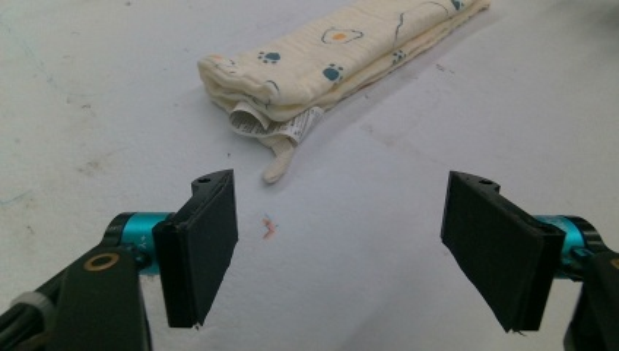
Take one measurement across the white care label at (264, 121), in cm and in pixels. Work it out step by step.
Physical size ≈ 5.0 cm
Edge pixels: (229, 119), (314, 125)
Size in pixels = √((314 − 229)² + (125 − 119)²) = 85 px
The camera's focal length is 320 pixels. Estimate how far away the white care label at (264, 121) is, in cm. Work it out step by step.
Depth = focal length × physical size / size in pixels = 320 × 5.0 / 85 = 18.8 cm
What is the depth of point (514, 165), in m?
0.19
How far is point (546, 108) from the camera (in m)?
0.23
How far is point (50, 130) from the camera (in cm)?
18.9
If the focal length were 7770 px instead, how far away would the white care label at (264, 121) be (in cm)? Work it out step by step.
Depth = focal length × physical size / size in pixels = 7770 × 5.0 / 85 = 457.1 cm
